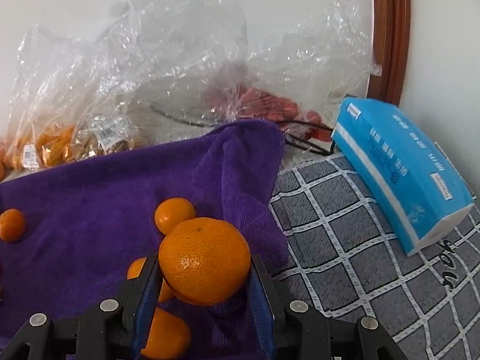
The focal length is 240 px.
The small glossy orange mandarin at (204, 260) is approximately 1.6 inches in width.
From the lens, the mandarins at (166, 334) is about 4.7 inches away.
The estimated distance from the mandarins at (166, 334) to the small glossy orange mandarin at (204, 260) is 2.2 inches.
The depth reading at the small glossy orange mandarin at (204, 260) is 4.0 inches.
